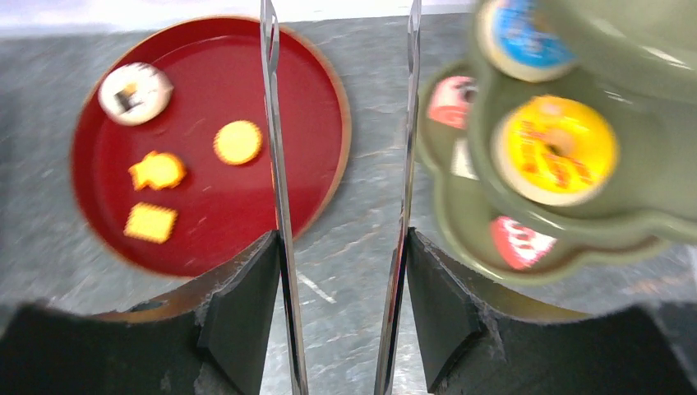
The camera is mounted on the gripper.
- Pushing the yellow donut at pixel 238,137 rightward: does that bring it nearer the image centre?
- yes
- If the robot kept only the left half of the image, would the yellow donut at pixel 238,137 still be visible?
- yes
- Laying a cloth over one half of the frame, right or left, which half leaves the white donut at pixel 136,86 covered?
- left
